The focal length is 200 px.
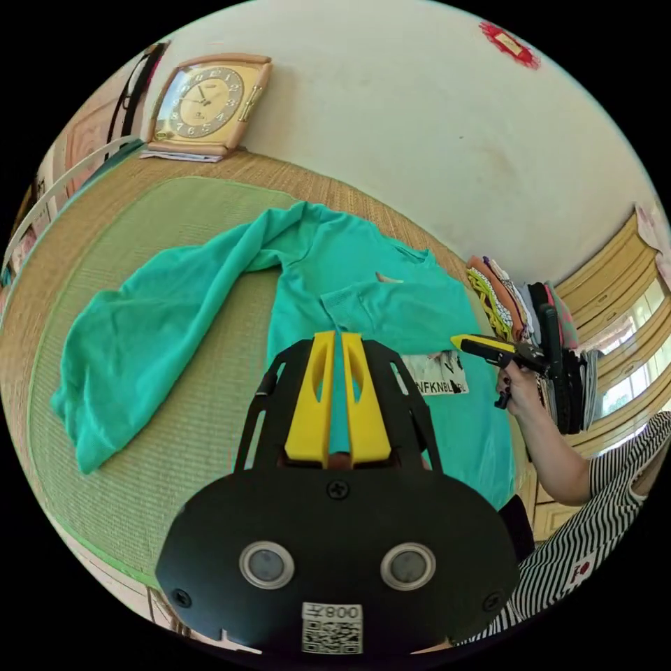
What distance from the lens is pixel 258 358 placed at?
233mm

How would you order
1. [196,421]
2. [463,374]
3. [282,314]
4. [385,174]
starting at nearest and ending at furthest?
1. [196,421]
2. [282,314]
3. [463,374]
4. [385,174]

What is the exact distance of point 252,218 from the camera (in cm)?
31.9

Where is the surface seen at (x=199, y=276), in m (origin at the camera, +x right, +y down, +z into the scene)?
(-0.192, -0.089, 0.220)

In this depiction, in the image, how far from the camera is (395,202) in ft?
2.16

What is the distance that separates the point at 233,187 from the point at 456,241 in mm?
945

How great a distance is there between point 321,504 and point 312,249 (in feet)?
1.22

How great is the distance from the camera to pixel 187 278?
0.21 metres

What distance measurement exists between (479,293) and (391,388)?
934mm

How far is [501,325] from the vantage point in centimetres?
63.6

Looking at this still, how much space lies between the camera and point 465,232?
737 millimetres

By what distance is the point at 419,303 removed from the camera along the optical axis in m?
0.42

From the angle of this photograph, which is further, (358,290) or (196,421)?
(358,290)

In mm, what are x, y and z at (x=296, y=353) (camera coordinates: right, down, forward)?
(-23, 6, 104)

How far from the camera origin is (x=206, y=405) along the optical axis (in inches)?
7.34

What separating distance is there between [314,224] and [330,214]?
0.05 m

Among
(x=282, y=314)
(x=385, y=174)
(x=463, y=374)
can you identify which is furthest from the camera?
(x=385, y=174)

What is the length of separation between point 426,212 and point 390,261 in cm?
48.8

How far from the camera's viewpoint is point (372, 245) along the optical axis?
441mm

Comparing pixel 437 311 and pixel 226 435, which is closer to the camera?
pixel 226 435

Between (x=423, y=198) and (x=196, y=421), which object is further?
(x=423, y=198)

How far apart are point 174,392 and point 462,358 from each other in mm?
555

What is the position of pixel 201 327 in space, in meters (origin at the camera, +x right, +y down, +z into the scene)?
(-0.167, -0.017, 0.202)
